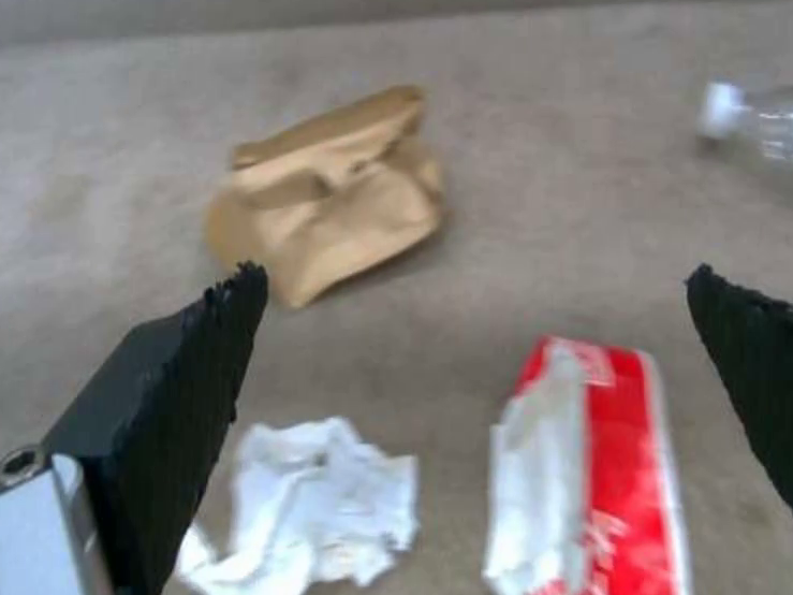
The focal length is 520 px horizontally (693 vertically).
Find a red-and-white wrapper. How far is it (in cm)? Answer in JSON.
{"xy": [595, 485], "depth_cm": 26.8}
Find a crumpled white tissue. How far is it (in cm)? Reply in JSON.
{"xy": [297, 511], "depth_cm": 28.7}
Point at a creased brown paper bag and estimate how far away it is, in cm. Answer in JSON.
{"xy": [326, 194], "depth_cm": 36.5}
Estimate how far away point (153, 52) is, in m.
0.53
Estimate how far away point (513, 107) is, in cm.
46.9
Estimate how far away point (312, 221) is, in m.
0.36
